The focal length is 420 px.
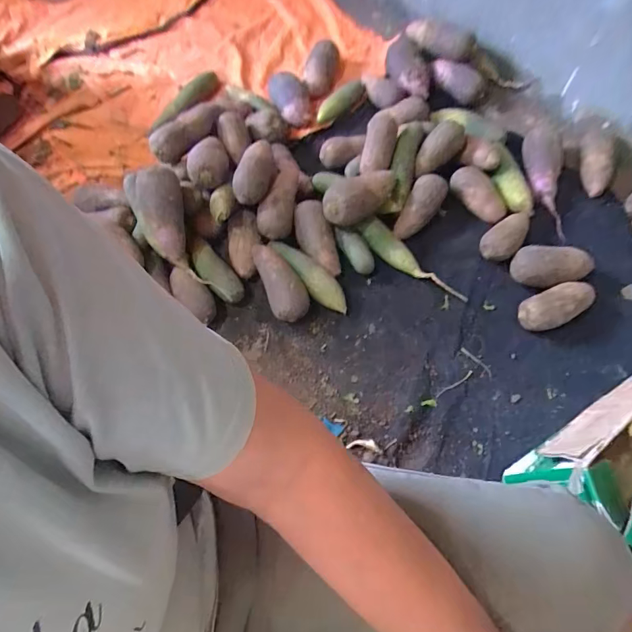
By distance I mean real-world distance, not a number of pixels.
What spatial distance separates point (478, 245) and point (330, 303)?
0.319 m

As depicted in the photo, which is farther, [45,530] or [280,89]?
[280,89]

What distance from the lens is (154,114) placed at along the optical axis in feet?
3.163

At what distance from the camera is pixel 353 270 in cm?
84.0

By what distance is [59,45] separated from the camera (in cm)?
98.7

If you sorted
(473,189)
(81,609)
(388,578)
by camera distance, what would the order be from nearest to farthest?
(81,609) → (388,578) → (473,189)

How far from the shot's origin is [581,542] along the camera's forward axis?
0.966 feet

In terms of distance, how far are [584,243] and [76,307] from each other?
947 millimetres

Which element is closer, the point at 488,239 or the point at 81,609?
the point at 81,609

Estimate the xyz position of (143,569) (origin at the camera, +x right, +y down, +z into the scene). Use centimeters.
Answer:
(-8.8, 12.8, 21.1)

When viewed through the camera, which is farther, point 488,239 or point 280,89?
point 280,89

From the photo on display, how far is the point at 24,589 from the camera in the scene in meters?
0.164

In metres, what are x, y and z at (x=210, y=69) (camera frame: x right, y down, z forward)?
(-0.244, -0.570, 0.966)

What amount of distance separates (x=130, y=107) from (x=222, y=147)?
12.83 inches

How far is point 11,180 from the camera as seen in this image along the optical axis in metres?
0.146

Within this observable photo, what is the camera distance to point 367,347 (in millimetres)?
805

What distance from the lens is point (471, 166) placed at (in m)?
0.873

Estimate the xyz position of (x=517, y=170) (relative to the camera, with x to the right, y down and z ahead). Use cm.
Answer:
(41.0, -29.6, 85.2)

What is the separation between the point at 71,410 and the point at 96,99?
3.516 feet

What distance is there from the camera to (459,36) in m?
0.982

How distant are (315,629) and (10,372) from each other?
0.332 meters

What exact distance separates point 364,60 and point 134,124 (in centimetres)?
57.8

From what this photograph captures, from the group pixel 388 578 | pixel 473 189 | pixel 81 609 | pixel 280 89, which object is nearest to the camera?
pixel 81 609
